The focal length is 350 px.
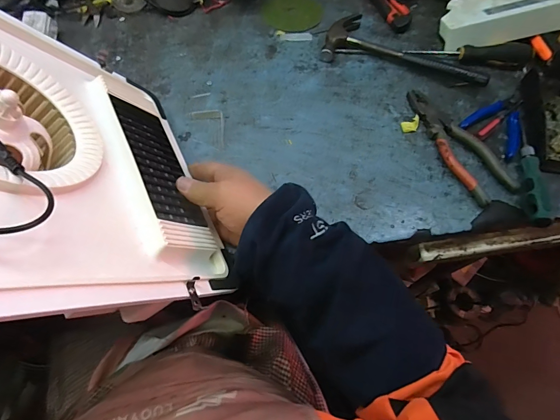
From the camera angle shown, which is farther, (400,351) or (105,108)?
(105,108)

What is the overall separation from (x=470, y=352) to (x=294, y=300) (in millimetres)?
1031

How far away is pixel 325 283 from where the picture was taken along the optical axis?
12.69 inches

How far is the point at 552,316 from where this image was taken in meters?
1.25

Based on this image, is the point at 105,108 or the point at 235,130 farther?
the point at 235,130

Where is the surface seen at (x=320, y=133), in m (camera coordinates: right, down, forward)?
(0.057, -0.109, 0.497)

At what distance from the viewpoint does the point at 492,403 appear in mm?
301

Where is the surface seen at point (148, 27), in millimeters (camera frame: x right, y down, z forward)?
(-218, -303, 584)

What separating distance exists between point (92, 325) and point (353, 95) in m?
0.58

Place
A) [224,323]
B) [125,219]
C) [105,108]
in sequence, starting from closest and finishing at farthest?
[125,219], [105,108], [224,323]

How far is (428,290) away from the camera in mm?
1167

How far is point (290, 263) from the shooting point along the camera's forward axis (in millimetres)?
327

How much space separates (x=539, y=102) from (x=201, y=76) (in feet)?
1.62

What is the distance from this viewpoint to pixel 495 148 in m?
0.50

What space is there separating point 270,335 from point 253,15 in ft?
1.73

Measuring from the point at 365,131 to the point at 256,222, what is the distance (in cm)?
25.8

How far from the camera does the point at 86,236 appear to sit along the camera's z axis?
266mm

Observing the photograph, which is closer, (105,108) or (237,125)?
(105,108)

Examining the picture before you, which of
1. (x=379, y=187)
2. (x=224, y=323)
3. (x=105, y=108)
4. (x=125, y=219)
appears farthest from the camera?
(x=224, y=323)

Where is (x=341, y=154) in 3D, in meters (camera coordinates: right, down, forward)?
(0.084, -0.077, 0.483)

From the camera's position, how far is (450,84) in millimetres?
538

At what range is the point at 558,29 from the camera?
0.55 meters

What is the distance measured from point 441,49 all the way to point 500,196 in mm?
277
